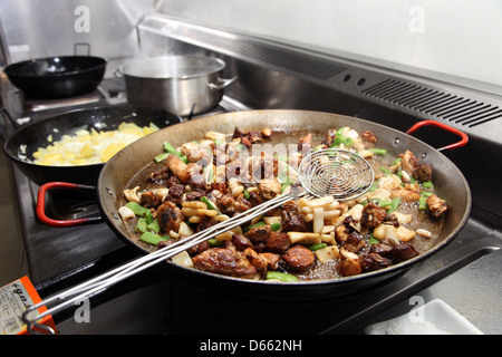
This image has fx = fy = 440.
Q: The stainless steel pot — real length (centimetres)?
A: 31.3cm
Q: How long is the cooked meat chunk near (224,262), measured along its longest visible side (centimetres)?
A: 9.3cm
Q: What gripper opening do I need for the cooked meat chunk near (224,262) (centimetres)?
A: 3.8cm
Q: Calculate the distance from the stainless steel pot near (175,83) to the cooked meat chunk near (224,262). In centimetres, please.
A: 66.7cm
